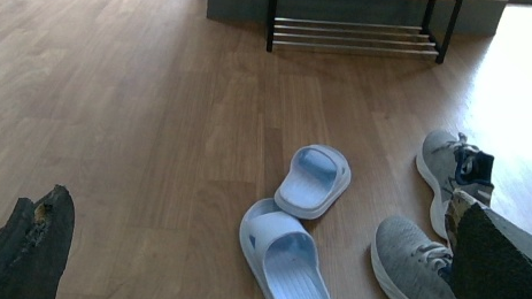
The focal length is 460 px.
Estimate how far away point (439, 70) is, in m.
1.193
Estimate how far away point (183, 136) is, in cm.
94.8
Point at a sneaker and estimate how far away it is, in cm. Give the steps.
Position in the image: (450, 163)
Edges: (431, 187), (490, 172)
Apparent size = sqrt((490 - 431)^2 + (187 - 172)^2) = 61 px
Physical size: about 9.3 cm
Distance = focal length * physical size / apparent size = 460 * 9.3 / 61 = 70.1 cm
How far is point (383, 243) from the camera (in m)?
0.658
